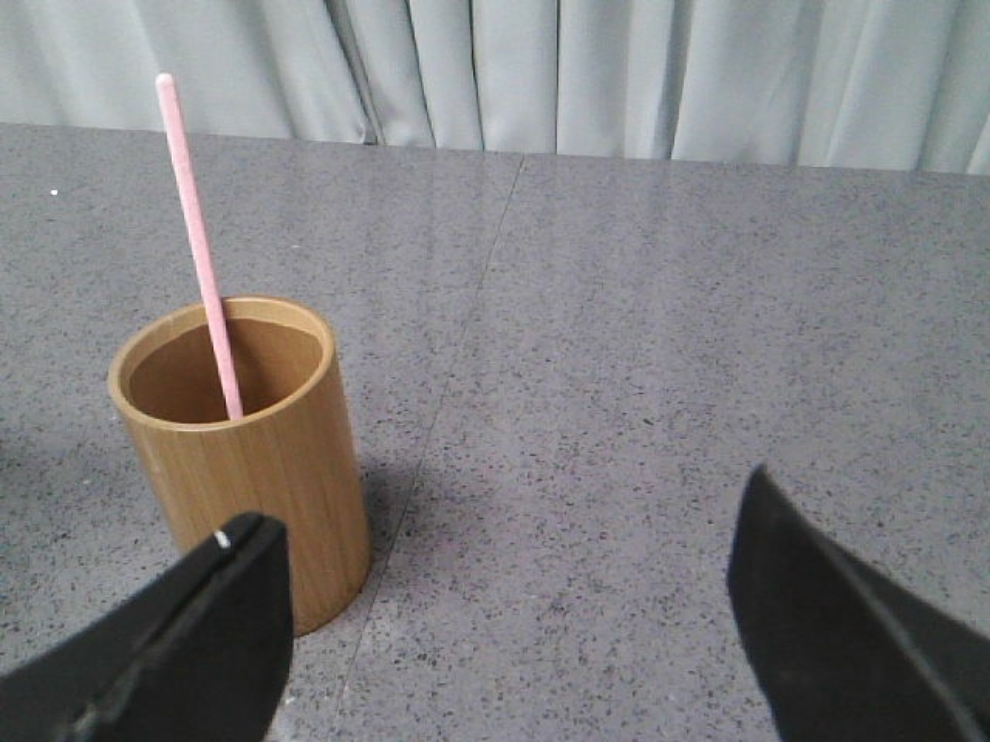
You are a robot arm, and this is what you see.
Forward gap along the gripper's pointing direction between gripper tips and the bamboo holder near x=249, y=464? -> around 143mm
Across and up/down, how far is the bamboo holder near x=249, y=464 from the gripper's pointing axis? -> left by 90mm; down by 62mm
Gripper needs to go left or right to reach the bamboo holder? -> left
